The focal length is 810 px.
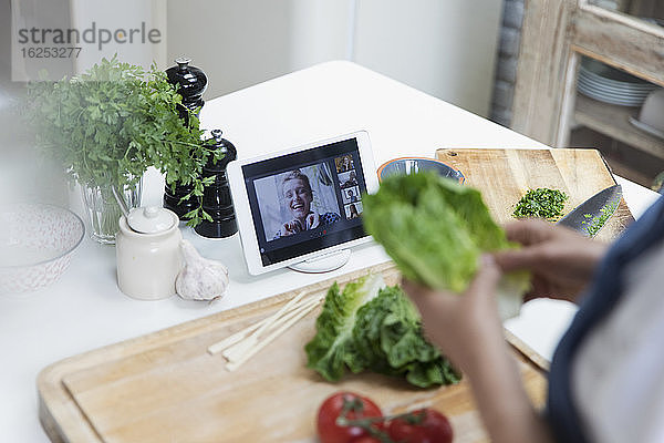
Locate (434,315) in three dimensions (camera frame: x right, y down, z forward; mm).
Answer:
(97, 88, 761)

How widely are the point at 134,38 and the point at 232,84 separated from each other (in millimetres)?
519

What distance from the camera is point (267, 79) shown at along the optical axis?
2945mm

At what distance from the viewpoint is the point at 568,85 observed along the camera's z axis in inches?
113

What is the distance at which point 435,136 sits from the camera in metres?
1.84

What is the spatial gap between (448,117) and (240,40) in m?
1.16

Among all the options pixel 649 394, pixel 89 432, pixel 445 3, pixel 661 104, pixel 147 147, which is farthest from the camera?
pixel 445 3

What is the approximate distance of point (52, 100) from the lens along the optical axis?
47.4 inches

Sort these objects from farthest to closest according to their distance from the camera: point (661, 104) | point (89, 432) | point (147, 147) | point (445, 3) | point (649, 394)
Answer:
1. point (445, 3)
2. point (661, 104)
3. point (147, 147)
4. point (89, 432)
5. point (649, 394)

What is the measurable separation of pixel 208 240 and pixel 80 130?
33 centimetres

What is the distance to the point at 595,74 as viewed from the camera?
9.14ft

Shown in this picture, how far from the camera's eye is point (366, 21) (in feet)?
9.70

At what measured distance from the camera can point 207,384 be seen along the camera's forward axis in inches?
43.3

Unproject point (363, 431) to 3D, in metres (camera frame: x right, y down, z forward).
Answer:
(0.04, 0.25, 0.95)

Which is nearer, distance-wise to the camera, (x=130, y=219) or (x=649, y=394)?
(x=649, y=394)

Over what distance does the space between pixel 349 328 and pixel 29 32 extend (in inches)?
58.5

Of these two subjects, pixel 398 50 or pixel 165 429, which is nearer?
pixel 165 429

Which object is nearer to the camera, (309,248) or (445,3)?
(309,248)

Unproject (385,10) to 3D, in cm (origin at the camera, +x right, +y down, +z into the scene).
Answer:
(20, -78, 297)

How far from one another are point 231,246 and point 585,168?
2.55 feet

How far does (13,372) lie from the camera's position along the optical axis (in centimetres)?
115

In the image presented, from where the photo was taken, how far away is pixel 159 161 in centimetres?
125

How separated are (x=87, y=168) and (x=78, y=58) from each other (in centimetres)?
127
